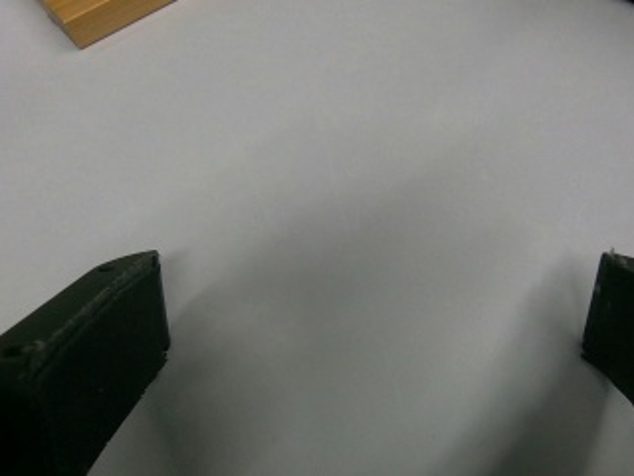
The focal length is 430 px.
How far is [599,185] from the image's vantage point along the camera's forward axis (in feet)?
0.386

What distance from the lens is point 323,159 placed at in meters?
0.124

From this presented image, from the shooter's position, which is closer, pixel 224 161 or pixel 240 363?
pixel 240 363

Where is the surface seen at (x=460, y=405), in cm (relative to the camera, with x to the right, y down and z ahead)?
(3.2, 3.8, 9.5)

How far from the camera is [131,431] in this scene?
0.275 ft

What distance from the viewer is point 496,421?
94mm

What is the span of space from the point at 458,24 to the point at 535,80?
3.3 centimetres

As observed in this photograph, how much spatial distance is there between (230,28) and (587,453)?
0.158 meters

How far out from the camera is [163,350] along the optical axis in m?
0.088

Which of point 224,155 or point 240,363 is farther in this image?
point 224,155

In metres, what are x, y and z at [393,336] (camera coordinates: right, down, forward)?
(0.018, 0.024, 0.103)

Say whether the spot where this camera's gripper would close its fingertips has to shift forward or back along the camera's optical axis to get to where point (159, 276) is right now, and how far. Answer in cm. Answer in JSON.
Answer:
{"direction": "back", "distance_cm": 2.7}

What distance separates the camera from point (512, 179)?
0.392ft

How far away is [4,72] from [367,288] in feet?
0.441

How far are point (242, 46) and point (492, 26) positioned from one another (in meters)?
0.086

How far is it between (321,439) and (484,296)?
0.052 meters

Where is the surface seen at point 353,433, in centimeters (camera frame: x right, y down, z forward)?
(0.8, 4.3, 9.4)

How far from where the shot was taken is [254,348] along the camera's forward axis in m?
0.103

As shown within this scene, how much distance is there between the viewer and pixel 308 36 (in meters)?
0.145

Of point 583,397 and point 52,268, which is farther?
point 52,268

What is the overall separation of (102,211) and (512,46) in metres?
0.138

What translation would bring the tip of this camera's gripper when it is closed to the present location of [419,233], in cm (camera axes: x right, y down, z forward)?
(1.2, -0.9, 0.0)

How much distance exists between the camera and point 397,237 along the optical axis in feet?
0.371

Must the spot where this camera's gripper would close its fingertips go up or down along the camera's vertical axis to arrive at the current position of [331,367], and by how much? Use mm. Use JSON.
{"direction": "down", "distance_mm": 23}

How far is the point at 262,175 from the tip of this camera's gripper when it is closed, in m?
0.040
